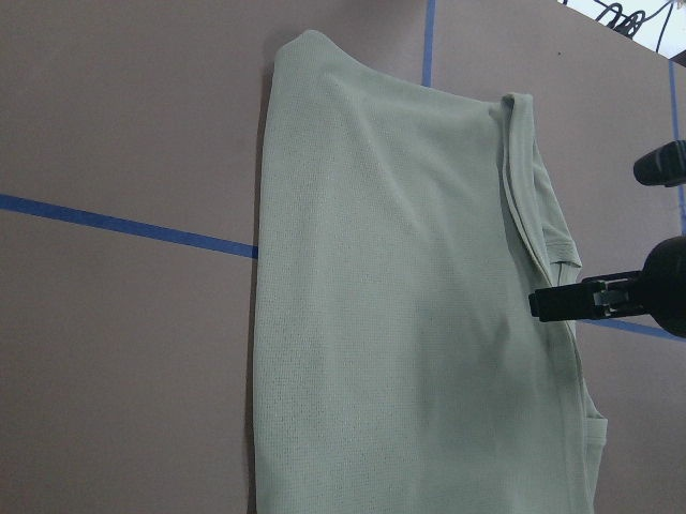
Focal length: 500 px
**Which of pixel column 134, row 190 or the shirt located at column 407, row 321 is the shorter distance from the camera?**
pixel column 134, row 190

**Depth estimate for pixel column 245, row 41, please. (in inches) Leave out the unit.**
17.1

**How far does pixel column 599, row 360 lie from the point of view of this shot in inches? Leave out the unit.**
20.7

